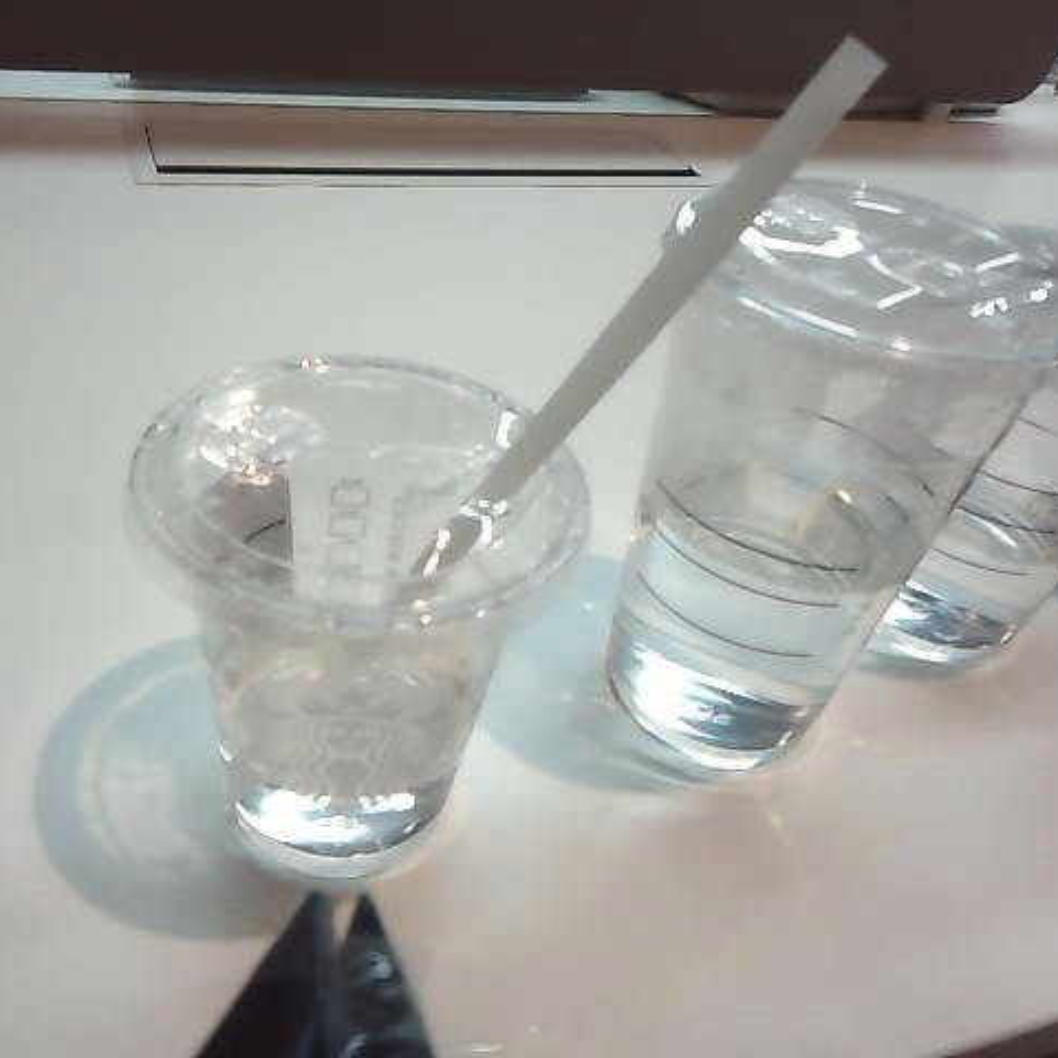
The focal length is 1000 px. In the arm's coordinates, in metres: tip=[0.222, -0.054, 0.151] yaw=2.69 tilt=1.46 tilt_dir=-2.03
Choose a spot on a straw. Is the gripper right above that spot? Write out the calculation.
Straw: at (662, 309)
Where the gripper would land: below the picture
Error right in the picture ≈ 0.047 m
Error up in the picture ≈ 0.113 m
Picture right, in the arm's axes = (cos(yaw), sin(yaw)) = (cos(2.69), sin(2.69)) = (-0.900, 0.436)
Picture up, in the arm's axes = (-sin(yaw), cos(yaw)) = (-0.436, -0.900)
Move = error right × picture right + error up × picture up = 0.047 × (-0.900, 0.436) + 0.113 × (-0.436, -0.900) = (-0.092, -0.081) m
Goal = tip + move = (0.222, -0.054) + (-0.092, -0.081) = (0.130, -0.135) m
Distance to move = √((-0.092)² + (-0.081)²) = 0.123 m
Lined up (within 0.02 m)? 0.123 ≥ 0.02, so no
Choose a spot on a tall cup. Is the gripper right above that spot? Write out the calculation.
Tall cup: at (816, 508)
Where the gripper would land: below the picture
Error right in the picture ≈ 0.097 m
Error up in the picture ≈ 0.135 m
Picture right, in the arm's axes = (cos(yaw), sin(yaw)) = (cos(2.69), sin(2.69)) = (-0.900, 0.436)
Picture up, in the arm's axes = (-sin(yaw), cos(yaw)) = (-0.436, -0.900)
Move = error right × picture right + error up × picture up = 0.097 × (-0.900, 0.436) + 0.135 × (-0.436, -0.900) = (-0.146, -0.079) m
Goal = tip + move = (0.222, -0.054) + (-0.146, -0.079) = (0.076, -0.133) m
Distance to move = √((-0.146)² + (-0.079)²) = 0.166 m
Lined up (within 0.02 m)? 0.166 ≥ 0.02, so no
